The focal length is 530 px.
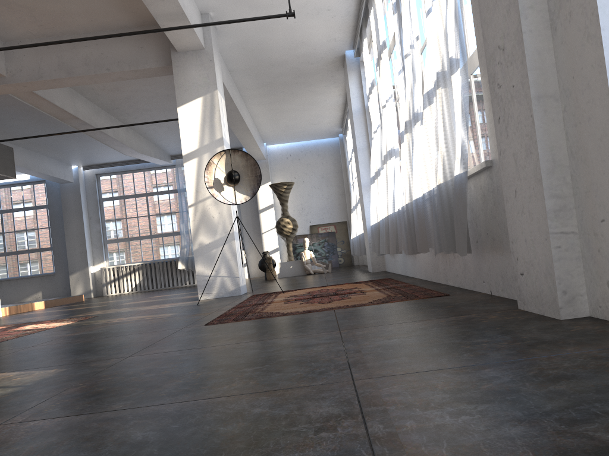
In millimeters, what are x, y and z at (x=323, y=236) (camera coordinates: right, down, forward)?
(-113, -89, 16108)

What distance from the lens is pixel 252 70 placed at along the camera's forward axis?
32.0ft

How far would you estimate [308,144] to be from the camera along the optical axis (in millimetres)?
16289

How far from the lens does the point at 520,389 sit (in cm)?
133

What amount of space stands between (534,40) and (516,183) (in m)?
0.66

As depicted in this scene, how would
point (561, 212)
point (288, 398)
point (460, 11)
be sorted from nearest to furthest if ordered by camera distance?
point (288, 398)
point (561, 212)
point (460, 11)

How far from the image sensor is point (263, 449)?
1.13m

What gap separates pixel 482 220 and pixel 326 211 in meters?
12.7

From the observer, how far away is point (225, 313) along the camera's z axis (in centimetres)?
459

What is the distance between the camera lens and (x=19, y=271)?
16.0 m

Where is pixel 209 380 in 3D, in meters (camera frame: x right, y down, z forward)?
(-0.42, 0.51, 1.91)

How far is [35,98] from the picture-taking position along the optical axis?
335 inches

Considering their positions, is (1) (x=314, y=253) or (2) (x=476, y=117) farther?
(1) (x=314, y=253)

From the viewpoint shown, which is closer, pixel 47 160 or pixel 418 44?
pixel 418 44

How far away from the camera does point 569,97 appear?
2.22 metres

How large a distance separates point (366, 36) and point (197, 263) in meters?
4.26

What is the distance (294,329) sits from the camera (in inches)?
119

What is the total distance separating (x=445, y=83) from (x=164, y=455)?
319 cm

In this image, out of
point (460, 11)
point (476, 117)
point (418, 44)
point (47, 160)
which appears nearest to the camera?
point (460, 11)

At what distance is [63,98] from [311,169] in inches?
324

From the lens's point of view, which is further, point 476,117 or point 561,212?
point 476,117

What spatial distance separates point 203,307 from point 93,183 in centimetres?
1226

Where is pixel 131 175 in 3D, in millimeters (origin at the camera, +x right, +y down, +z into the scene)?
(-5990, -1968, 16157)
